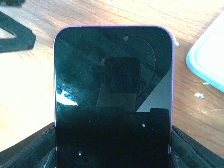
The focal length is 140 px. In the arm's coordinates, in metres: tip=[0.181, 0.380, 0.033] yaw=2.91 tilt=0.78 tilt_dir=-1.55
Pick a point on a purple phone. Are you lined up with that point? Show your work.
Purple phone: at (113, 70)
Where the gripper would land if lowered straight down: (114, 130)
Error right in the picture: about 0.007 m
Error up in the picture: about 0.034 m
Picture right, in the arm's axes = (cos(yaw), sin(yaw)) = (cos(2.91), sin(2.91)) = (-0.973, 0.230)
Picture up, in the arm's axes = (-sin(yaw), cos(yaw)) = (-0.230, -0.973)
Move = error right * picture right + error up * picture up = 0.007 * (-0.973, 0.230) + 0.034 * (-0.230, -0.973) = (-0.015, -0.031) m
Target = tip + move = (0.181, 0.380) + (-0.015, -0.031) = (0.166, 0.349) m
Length of the move = sqrt((-0.015)^2 + (-0.031)^2) = 0.034 m
Lined up (within 0.02 m)? 0.034 >= 0.02, so no
